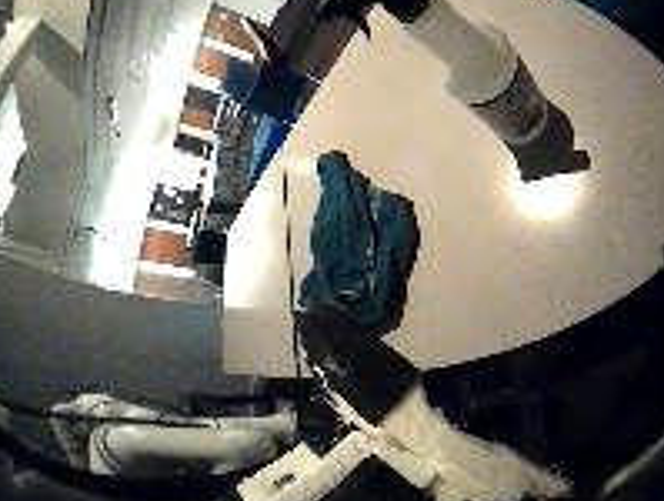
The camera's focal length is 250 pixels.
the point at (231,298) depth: 50.5 inches
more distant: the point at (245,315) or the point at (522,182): the point at (245,315)
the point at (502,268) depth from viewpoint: 10.9 inches
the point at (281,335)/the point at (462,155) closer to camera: the point at (462,155)
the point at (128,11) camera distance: 72.3 inches
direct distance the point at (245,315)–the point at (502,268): 38.7 inches
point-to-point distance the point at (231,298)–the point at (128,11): 175.0 inches
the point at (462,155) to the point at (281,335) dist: 25.2 inches
